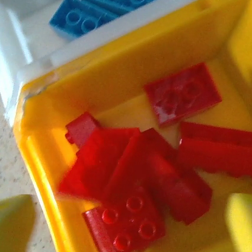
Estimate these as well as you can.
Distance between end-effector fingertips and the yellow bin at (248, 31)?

Around 117 mm

